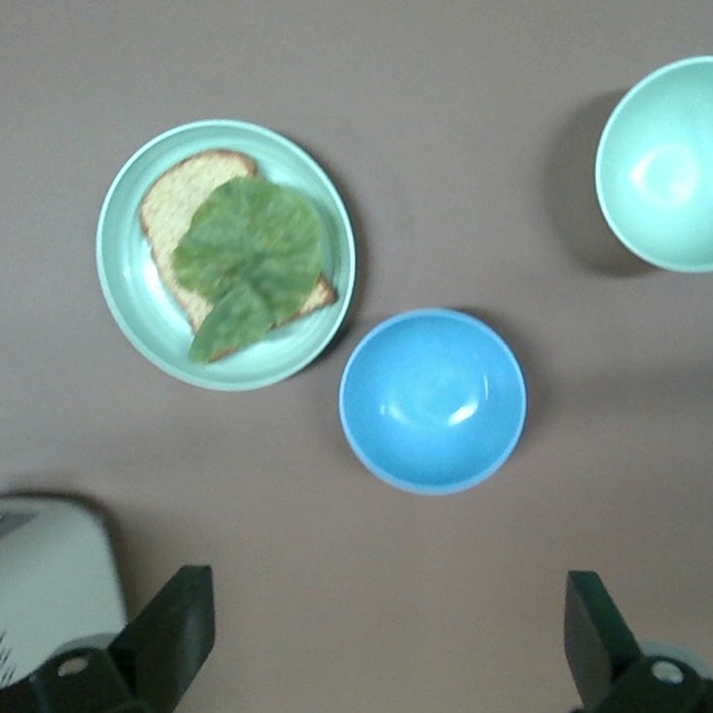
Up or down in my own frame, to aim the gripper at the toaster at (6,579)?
Down.
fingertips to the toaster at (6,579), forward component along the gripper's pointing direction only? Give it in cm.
~23.8 centimeters.
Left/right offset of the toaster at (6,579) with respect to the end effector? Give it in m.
Left: 0.282 meters.
